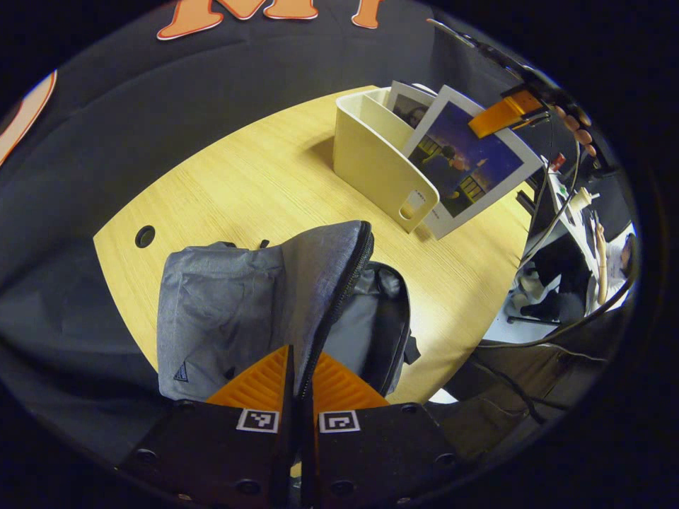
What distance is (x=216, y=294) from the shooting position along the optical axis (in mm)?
304

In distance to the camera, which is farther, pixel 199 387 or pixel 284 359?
pixel 199 387

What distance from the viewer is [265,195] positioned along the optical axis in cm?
41.9

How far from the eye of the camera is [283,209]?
410mm

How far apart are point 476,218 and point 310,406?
0.563 m

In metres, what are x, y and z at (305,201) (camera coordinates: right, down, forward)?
(-0.063, -0.118, 0.424)

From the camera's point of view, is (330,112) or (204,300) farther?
(330,112)

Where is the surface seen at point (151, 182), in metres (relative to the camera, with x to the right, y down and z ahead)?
(-0.455, -0.214, 0.392)

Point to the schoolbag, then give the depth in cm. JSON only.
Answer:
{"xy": [241, 297], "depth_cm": 31.1}

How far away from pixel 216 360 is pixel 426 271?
1.291 feet

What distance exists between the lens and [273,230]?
15.38 inches

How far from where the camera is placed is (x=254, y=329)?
296mm

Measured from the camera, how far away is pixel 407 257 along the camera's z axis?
0.407 metres

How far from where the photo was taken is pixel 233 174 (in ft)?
1.411

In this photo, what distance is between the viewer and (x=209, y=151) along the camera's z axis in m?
0.450

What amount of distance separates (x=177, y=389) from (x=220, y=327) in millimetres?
150

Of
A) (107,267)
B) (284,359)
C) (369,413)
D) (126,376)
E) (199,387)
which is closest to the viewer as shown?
(369,413)

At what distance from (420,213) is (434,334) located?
0.240 m
